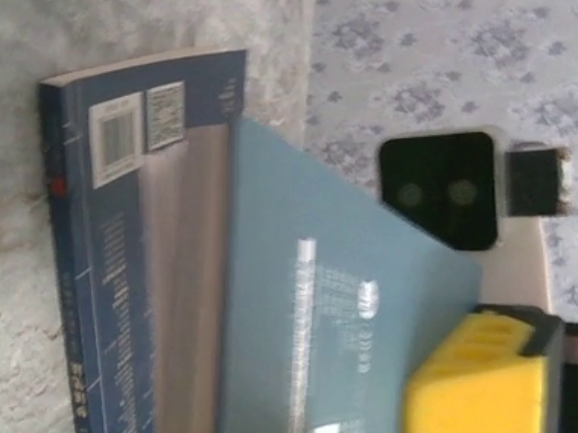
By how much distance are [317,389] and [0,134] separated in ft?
0.429

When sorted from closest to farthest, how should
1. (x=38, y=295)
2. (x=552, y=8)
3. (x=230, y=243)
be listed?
1. (x=230, y=243)
2. (x=38, y=295)
3. (x=552, y=8)

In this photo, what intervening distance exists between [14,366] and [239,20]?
24.1 cm

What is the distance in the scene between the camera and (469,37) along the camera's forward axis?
578 millimetres

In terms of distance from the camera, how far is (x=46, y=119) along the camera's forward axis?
0.187 m

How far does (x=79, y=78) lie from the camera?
19.4 cm

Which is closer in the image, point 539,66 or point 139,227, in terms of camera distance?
point 139,227

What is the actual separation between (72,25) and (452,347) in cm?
15.7

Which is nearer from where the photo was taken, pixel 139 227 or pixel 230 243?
pixel 230 243

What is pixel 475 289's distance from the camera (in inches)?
7.56

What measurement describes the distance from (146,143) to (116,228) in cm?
3.8

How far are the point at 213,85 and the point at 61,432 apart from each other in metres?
0.164

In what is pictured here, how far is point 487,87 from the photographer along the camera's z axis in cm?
58.7

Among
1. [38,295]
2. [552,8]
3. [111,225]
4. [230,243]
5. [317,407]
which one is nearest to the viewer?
[230,243]

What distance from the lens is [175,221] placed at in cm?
6.8

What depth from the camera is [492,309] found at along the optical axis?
0.188 metres

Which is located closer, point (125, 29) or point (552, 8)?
point (125, 29)

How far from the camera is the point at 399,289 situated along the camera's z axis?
125mm

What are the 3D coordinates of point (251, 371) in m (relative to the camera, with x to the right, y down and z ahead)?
(-0.005, 0.019, 0.072)

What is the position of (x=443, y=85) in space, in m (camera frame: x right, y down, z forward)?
(0.146, -0.124, 0.595)

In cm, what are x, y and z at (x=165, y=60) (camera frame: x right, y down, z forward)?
(-5.1, -6.3, 24.3)

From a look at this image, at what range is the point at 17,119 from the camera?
7.00 inches

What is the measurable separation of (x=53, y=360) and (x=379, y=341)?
0.145m
